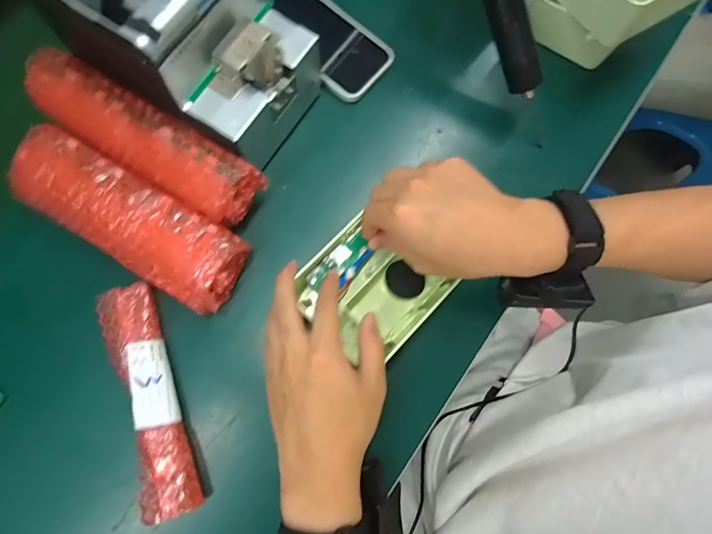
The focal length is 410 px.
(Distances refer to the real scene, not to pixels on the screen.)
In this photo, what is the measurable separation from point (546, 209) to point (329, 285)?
0.17 metres

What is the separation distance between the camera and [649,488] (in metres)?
0.21

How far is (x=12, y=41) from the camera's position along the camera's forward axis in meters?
0.56

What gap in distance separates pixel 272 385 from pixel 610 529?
23.2 cm

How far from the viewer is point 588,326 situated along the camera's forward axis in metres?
0.42

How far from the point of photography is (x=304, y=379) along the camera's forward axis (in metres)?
0.30

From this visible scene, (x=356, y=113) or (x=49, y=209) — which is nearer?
(x=49, y=209)

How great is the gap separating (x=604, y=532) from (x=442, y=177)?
23.8 cm

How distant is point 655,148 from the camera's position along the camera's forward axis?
121.9 centimetres

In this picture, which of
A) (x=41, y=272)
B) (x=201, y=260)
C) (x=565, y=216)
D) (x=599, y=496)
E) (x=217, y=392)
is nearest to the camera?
(x=599, y=496)

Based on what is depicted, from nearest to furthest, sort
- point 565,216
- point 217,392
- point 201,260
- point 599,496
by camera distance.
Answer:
point 599,496 < point 565,216 < point 201,260 < point 217,392

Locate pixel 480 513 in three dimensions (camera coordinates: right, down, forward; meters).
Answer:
(0.096, 0.190, 0.318)

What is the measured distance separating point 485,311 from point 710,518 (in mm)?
245

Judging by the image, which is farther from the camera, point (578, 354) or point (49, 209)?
point (578, 354)

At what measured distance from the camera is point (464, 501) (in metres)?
0.33

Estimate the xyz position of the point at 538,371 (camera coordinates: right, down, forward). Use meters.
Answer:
(0.177, 0.101, 0.400)

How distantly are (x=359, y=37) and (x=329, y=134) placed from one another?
11.3cm

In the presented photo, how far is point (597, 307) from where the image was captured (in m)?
0.44

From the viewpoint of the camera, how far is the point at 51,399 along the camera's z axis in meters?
0.38

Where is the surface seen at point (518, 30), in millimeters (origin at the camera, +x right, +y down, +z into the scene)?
(151, -220, 385)

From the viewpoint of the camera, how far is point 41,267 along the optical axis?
439mm

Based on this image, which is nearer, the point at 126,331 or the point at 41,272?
the point at 126,331

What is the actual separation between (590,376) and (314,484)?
0.23 meters
